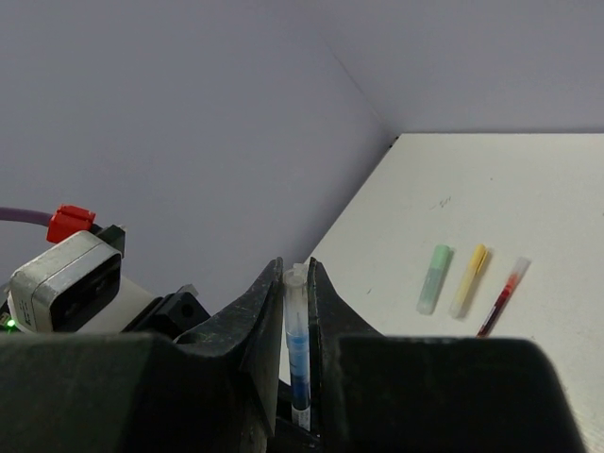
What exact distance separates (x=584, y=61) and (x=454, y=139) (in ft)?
0.95

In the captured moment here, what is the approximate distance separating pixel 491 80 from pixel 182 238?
63.5 cm

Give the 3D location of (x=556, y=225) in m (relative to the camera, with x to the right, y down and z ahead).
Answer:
(0.347, 0.001, 0.517)

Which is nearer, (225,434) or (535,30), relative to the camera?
(225,434)

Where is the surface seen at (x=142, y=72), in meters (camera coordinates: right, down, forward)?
(-0.298, -0.271, 0.654)

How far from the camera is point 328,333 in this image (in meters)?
0.08

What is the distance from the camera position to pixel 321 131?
86.1cm

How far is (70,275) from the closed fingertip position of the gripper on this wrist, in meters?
0.10

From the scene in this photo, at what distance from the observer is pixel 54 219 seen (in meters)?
0.19

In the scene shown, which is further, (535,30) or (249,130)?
(249,130)

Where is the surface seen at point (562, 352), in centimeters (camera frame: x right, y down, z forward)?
(29.0, 14.7, 42.1)

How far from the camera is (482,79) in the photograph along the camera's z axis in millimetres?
625

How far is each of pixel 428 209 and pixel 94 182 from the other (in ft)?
1.99

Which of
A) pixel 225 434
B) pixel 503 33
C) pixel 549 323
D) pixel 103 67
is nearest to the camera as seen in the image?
pixel 225 434

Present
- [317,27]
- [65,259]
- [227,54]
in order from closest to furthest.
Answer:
[65,259], [227,54], [317,27]

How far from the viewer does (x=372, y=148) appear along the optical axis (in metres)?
0.94

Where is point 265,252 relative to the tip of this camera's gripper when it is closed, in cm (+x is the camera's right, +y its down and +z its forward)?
(-9.5, 4.5, 69.8)

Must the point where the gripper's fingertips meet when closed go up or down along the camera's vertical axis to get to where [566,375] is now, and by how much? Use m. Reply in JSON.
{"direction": "down", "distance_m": 0.148}

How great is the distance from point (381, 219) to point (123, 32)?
0.58 meters

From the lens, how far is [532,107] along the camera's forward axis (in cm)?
60.4

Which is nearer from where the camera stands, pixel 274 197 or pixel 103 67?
pixel 103 67

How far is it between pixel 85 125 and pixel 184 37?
238 mm

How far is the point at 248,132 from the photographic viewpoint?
2.542ft

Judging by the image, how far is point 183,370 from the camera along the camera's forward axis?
0.145 ft

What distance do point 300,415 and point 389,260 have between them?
0.52 m

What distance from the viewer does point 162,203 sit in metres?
0.71

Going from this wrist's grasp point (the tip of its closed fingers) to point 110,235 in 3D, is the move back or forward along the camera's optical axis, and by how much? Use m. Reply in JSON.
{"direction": "forward", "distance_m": 0.050}
